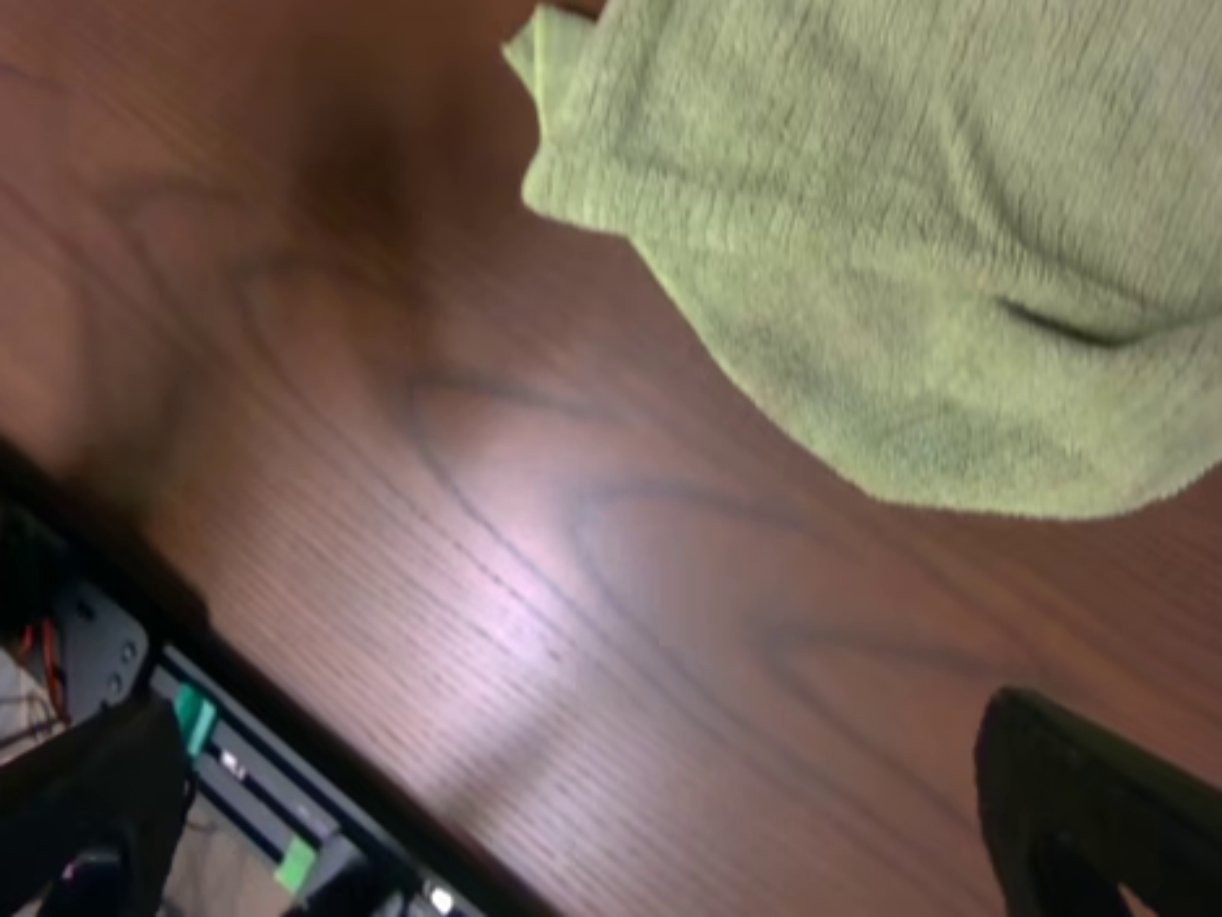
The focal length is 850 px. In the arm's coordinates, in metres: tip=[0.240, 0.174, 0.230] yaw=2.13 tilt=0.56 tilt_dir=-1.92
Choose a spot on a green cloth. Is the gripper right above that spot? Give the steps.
Green cloth: pixel (1007, 204)
Spot straight below the gripper: (800, 538)
Gap right in the image: about 0.069 m
Gap up in the image: about 0.120 m
Image right, in the arm's axes = (cos(yaw), sin(yaw)) = (cos(2.13), sin(2.13)) = (-0.531, 0.848)
Image up, in the arm's axes = (-sin(yaw), cos(yaw)) = (-0.848, -0.531)
Move = gap right * image right + gap up * image up = 0.069 * (-0.531, 0.848) + 0.120 * (-0.848, -0.531) = (-0.138, -0.005) m
New position = tip + move = (0.240, 0.174) + (-0.138, -0.005) = (0.102, 0.169) m
Length of the move = sqrt((-0.138)^2 + (-0.005)^2) = 0.138 m
Lined up (within 0.02 m)? 0.138 >= 0.02, so no
